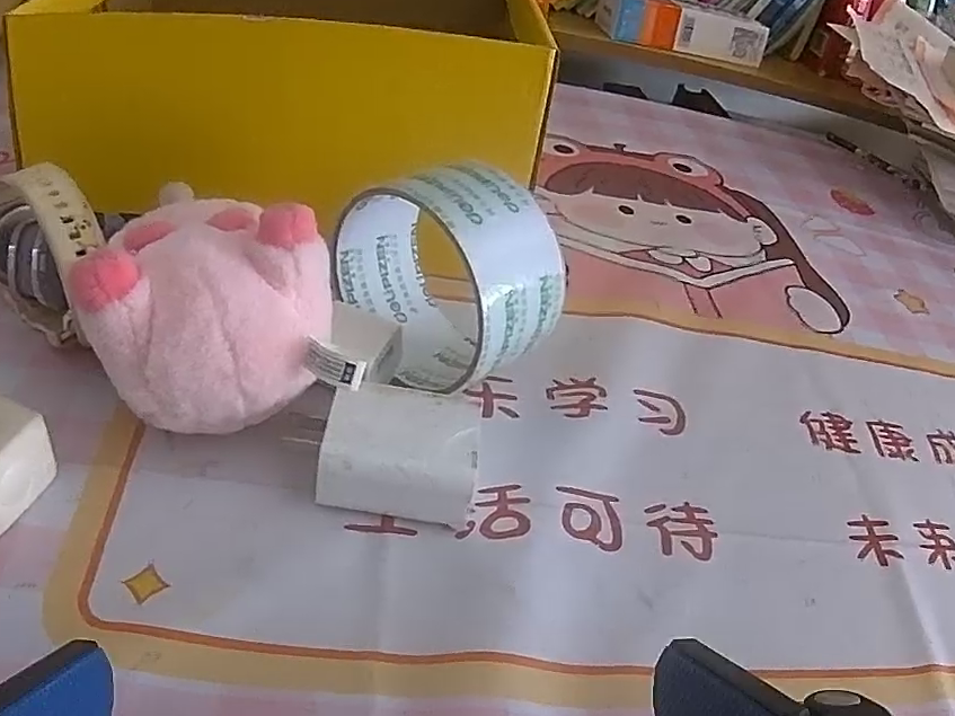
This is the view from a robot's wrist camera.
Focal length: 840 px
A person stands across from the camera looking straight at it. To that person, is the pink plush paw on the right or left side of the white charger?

right

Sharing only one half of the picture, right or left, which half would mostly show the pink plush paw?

left

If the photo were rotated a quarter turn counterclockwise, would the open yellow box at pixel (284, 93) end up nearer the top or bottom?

bottom

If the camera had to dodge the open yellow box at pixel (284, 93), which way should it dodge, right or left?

right

